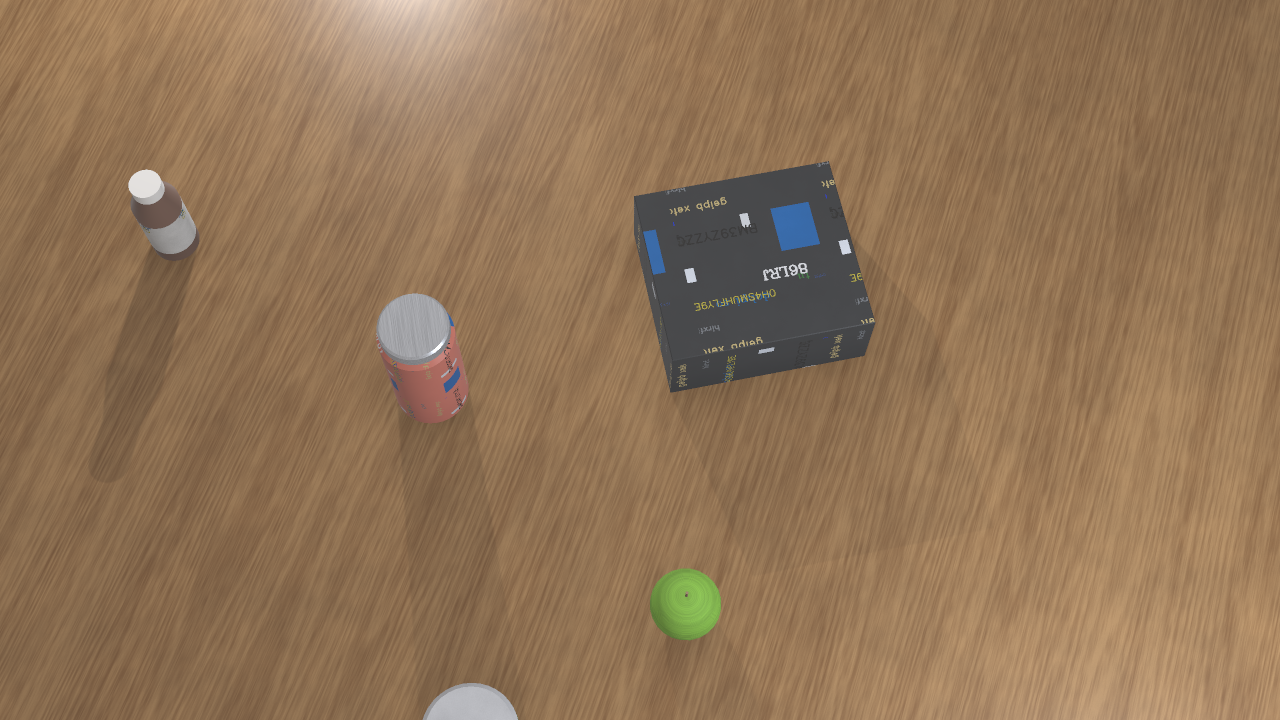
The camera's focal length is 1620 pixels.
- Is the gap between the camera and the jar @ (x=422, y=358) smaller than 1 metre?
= nope
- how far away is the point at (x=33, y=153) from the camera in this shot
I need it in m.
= 1.65
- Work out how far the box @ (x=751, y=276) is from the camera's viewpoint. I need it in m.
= 1.51
